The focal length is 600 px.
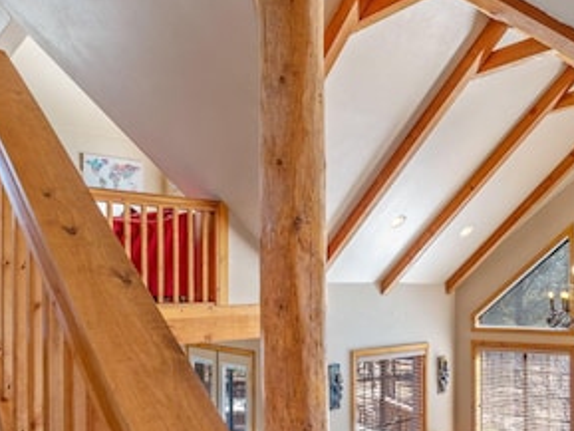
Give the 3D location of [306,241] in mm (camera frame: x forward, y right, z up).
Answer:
(2469, 93, -114)

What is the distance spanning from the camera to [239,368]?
685 centimetres

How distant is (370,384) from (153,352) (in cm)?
676

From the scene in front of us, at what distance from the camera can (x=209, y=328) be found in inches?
191

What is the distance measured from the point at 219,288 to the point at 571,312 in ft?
13.3

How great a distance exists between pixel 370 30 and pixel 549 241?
4907 mm

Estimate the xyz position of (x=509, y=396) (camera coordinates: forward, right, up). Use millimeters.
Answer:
(7873, 3161, -2557)

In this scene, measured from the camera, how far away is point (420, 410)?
770cm

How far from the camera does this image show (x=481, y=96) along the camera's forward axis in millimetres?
5357

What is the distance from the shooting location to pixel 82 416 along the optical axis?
1.06 metres

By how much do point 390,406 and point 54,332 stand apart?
22.6 ft

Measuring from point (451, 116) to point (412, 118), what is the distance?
1.81 ft

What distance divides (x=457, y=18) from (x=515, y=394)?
5.60 metres

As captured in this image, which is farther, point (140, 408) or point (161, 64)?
point (161, 64)

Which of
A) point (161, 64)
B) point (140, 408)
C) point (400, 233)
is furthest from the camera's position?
point (400, 233)

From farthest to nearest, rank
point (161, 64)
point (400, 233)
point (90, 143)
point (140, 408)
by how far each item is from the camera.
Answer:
1. point (90, 143)
2. point (400, 233)
3. point (161, 64)
4. point (140, 408)

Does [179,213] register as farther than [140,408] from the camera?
Yes

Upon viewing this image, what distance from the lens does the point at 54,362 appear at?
46.2 inches

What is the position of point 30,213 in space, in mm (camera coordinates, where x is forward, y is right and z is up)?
(1084, -428, -4)

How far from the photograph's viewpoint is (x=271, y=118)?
2628 mm

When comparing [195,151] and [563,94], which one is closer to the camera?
[195,151]

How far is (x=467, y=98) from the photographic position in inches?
208

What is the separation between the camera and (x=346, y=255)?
6.41 m
